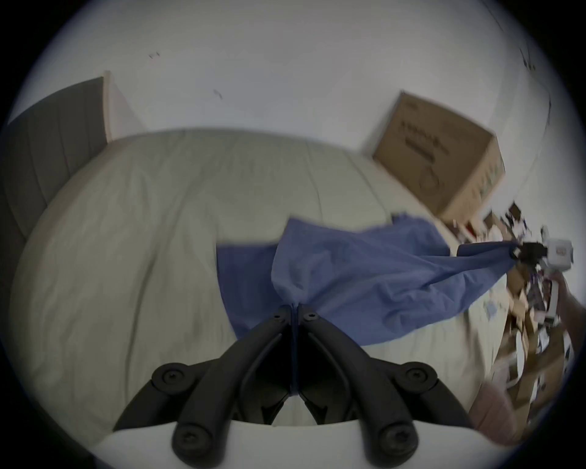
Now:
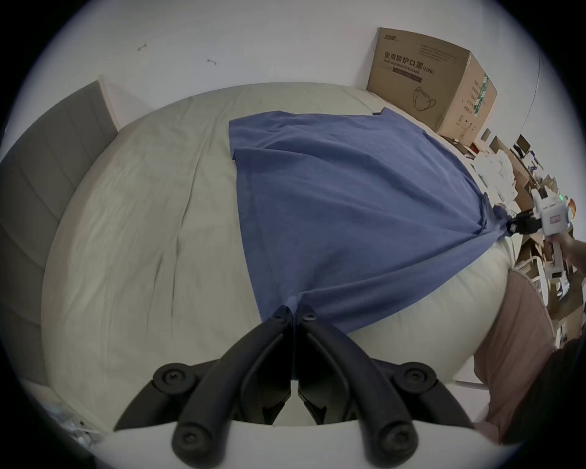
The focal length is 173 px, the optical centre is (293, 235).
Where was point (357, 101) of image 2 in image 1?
[362, 177]
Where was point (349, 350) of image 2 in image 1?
on the gripper
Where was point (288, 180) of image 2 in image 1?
hidden
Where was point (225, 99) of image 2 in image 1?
[213, 145]
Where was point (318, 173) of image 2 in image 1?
hidden
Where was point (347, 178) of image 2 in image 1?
hidden
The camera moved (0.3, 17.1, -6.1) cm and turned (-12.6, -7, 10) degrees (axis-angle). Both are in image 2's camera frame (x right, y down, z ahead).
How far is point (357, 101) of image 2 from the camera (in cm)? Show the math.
In image 1: (362, 177)
Lens distortion: too large to triangulate
Depth ≈ 53.8 cm
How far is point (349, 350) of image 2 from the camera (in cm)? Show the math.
In image 1: it moves with the camera, so can't triangulate
Depth ≈ 6.0 cm
